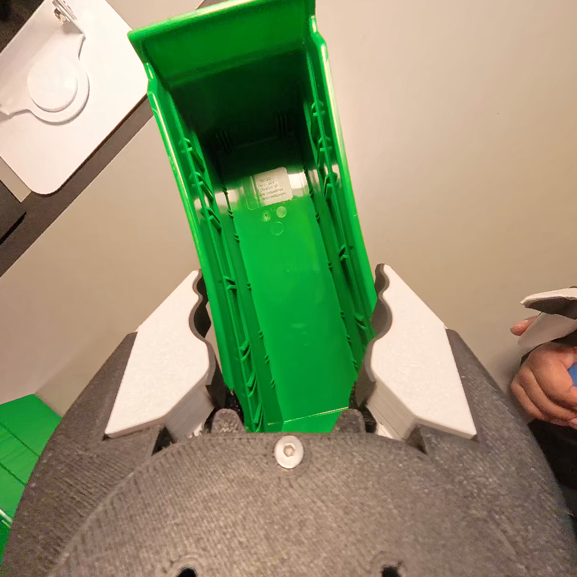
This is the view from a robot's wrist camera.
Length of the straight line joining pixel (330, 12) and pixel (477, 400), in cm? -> Around 40.0 centimetres.
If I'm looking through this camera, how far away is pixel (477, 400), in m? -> Looks like 0.064 metres.
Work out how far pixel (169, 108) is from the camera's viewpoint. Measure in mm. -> Close to 152 millimetres.
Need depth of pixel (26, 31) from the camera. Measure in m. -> 0.295 metres from the camera.
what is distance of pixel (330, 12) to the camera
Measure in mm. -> Pixel (330, 12) sits about 273 millimetres away.
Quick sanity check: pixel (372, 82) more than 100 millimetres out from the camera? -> Yes
